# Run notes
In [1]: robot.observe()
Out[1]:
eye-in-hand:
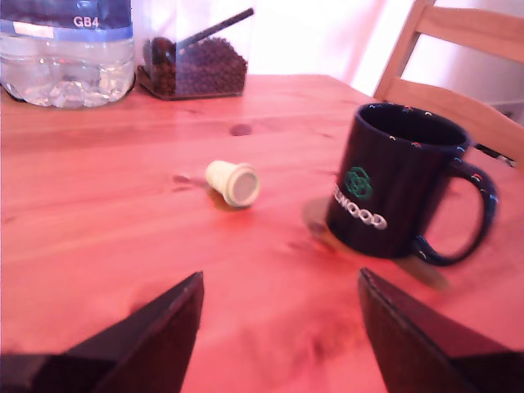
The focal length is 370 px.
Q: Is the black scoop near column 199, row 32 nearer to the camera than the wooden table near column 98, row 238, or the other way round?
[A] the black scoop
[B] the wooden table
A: B
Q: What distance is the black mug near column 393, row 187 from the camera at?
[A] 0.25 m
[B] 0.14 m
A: A
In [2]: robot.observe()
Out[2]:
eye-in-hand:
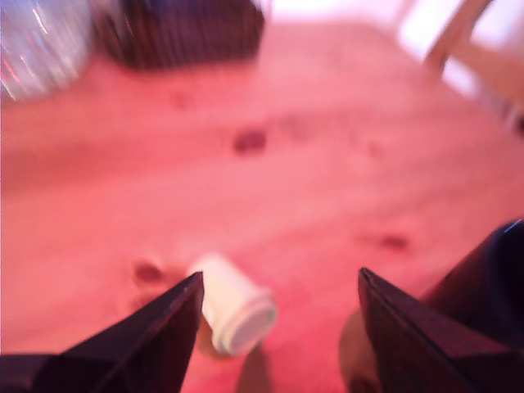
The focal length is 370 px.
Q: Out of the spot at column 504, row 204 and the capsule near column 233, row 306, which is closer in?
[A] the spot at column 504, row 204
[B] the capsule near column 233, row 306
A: B
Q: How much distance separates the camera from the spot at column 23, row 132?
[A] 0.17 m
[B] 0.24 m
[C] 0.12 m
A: B
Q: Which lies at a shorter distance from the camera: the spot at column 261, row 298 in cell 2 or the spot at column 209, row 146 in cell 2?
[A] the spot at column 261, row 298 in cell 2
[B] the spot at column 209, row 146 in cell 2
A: A
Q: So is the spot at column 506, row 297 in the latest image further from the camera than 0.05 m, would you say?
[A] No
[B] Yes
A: B
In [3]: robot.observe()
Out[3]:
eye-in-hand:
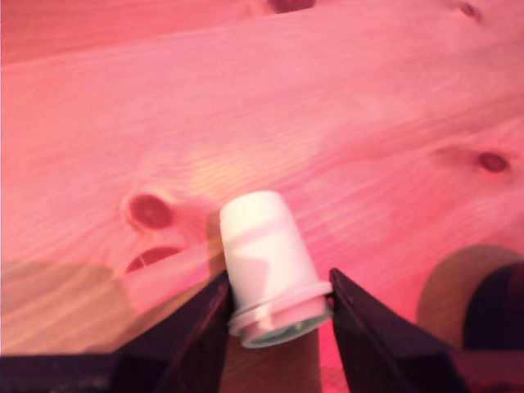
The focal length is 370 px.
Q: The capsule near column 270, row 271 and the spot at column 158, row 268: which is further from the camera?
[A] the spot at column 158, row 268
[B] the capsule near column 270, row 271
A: A
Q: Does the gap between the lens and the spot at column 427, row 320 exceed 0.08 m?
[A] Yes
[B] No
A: A
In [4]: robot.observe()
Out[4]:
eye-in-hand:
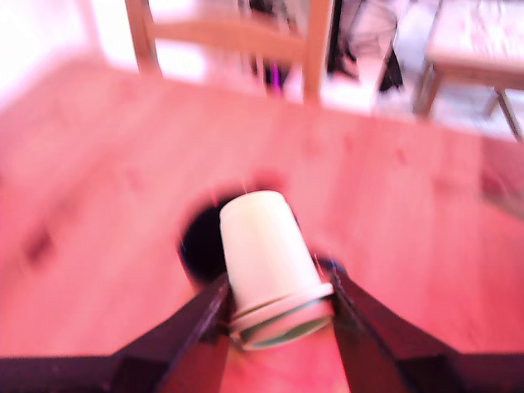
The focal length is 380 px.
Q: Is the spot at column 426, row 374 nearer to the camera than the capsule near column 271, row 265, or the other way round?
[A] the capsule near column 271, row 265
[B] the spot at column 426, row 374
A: B
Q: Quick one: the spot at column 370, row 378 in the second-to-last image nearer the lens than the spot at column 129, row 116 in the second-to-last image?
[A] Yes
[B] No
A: A
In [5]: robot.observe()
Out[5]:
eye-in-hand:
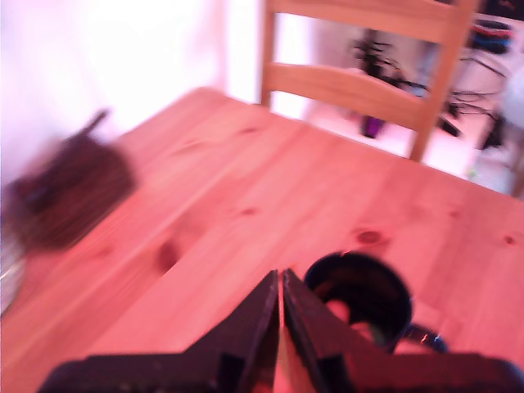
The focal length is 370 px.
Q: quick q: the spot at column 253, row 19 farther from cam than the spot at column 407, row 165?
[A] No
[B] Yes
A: B
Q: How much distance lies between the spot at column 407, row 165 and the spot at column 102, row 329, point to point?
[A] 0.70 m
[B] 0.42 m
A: B
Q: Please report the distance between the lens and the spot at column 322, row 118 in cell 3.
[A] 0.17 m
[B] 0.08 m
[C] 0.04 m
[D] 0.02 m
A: A
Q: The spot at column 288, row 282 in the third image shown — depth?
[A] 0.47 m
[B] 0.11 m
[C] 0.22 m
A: B
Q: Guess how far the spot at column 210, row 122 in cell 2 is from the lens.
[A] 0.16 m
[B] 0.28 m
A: B
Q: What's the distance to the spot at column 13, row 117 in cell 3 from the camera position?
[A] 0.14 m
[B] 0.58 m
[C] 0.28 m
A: A
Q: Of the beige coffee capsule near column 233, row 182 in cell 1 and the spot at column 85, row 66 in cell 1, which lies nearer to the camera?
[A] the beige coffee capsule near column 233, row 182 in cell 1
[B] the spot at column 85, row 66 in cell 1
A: A
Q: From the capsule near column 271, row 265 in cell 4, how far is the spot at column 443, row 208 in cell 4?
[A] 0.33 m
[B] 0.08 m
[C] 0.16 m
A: A
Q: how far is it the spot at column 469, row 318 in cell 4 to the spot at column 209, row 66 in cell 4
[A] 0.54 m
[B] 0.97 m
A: A
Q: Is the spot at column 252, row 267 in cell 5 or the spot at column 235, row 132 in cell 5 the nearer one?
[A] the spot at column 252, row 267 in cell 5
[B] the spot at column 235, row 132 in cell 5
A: A
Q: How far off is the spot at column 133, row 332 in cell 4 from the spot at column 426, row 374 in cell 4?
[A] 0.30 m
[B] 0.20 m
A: A
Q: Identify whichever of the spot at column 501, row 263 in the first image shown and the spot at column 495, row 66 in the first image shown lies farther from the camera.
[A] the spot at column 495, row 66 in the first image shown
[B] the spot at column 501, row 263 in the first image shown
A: A
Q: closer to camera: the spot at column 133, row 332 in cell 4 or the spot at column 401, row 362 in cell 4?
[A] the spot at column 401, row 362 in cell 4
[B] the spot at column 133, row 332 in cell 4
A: A
